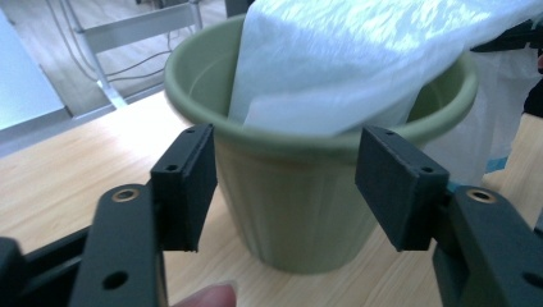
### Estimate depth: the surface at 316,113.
7.0 inches.

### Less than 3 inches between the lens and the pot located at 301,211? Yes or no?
No.

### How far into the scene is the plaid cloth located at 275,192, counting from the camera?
Not in the image.

